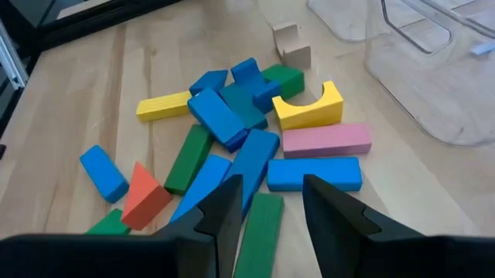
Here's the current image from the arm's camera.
Query: If a strip of tape covers one side edge of the picture far enough to hide the long green block at pixel (193,154) but not the pink bar, which edge is it on: right or left? Return JSON.
Result: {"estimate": "left"}
Query: Passing an item from the spot of the long green block at pixel (193,154) to the spot of the pink bar, which image direction does it move: left or right? Return JSON.
Result: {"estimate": "right"}
Query: Which of the two gets the smaller horizontal pixel coordinate, the red block at pixel (148,197) or the yellow arched block at pixel (319,114)? Return JSON.
Result: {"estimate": "the red block"}
Query: Mirror the photo across its vertical centre line. From the red block at pixel (148,197), which way is the yellow arched block at pixel (319,114) now, right or left? Return JSON.
Result: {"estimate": "left"}
